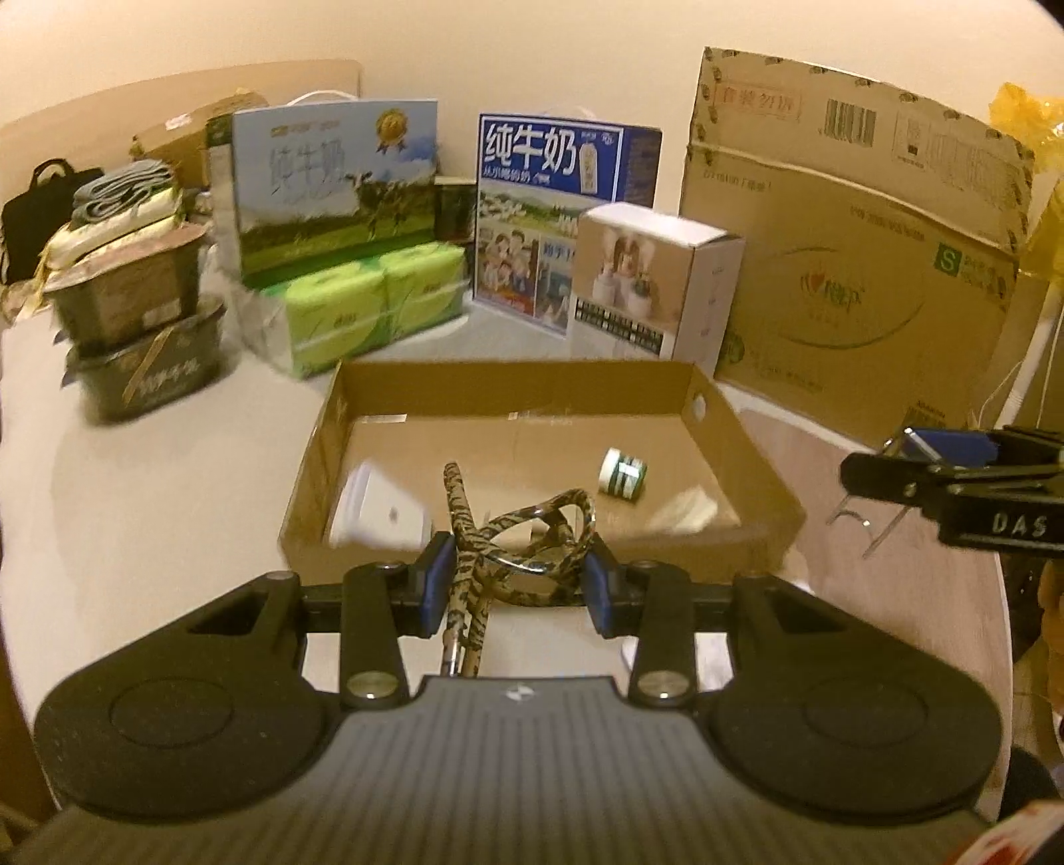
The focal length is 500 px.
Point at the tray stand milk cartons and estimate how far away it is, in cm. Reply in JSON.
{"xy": [333, 187], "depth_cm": 49.4}
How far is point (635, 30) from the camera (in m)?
0.909
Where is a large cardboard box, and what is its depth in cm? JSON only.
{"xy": [852, 253], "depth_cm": 40.7}
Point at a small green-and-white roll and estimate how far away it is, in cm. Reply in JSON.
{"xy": [624, 473], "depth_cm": 37.9}
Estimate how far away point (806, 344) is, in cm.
48.5
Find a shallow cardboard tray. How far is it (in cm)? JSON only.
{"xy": [526, 390], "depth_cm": 45.7}
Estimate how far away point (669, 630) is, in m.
0.076
